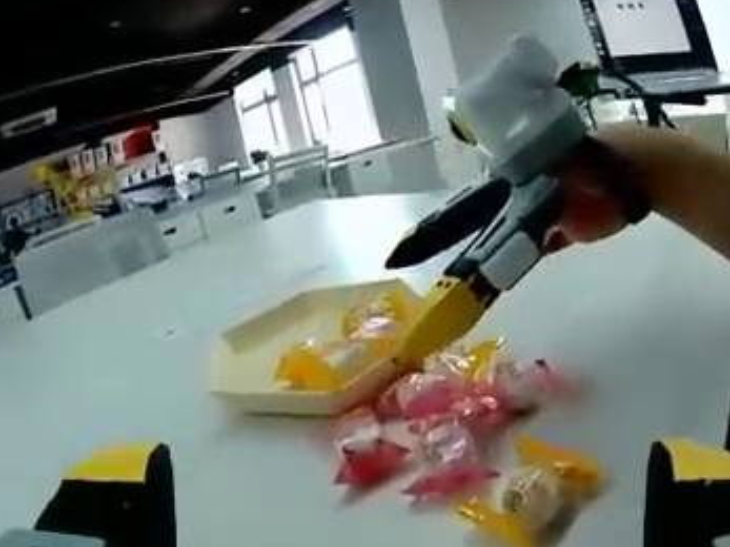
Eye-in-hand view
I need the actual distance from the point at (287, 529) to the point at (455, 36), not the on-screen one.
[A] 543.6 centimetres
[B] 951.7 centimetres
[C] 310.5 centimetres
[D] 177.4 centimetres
A
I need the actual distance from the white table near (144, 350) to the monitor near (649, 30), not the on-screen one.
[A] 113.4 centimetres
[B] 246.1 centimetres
A
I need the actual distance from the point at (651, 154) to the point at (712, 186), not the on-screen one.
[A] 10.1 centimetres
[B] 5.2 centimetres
B
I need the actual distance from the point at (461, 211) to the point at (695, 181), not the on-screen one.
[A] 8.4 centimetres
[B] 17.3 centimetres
B
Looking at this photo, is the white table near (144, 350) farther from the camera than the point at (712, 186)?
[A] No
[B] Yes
B
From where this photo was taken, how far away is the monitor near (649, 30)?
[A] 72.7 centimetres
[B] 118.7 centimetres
A
